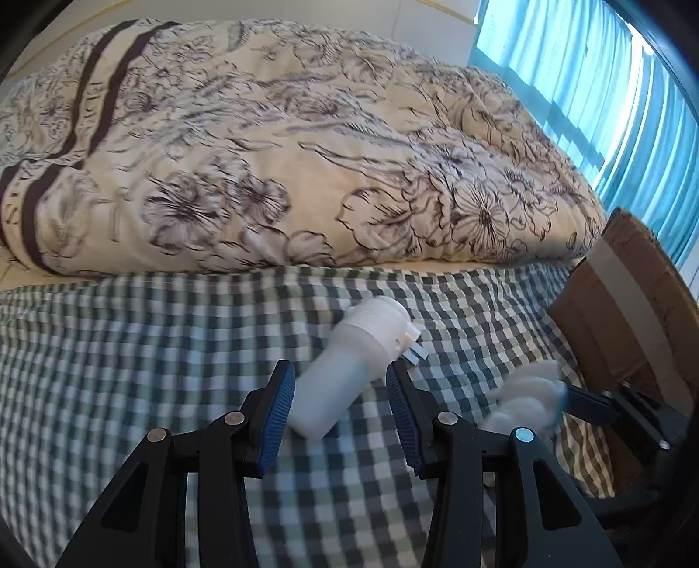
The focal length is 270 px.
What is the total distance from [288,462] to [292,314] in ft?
0.332

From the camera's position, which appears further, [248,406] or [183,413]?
[183,413]

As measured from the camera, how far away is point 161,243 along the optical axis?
0.165 meters

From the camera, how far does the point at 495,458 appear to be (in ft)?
0.199

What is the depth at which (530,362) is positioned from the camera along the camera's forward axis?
0.193m

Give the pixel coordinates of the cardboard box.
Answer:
(624,306)

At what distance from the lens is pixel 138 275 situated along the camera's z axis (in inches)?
6.80

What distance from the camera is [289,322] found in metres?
0.186

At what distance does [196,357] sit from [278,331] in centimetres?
6.0

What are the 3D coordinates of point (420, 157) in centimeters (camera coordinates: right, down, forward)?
(8.0, -14.0, 22.8)

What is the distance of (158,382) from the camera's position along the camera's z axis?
0.141m

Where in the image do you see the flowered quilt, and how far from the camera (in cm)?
(306, 144), 20.8 cm

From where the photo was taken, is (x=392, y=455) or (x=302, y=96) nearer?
(x=392, y=455)

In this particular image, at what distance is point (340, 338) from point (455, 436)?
94mm

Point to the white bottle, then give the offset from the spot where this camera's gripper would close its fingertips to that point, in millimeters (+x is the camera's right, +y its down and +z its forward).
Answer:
(350, 363), offset (6, -1, 12)

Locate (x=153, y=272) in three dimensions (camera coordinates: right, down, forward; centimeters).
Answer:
(-14.8, -2.2, 17.7)

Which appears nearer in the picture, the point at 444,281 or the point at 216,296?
the point at 216,296

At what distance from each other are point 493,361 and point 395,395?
14.0 cm

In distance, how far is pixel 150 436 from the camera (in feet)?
0.204

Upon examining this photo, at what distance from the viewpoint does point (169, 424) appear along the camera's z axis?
0.125 meters
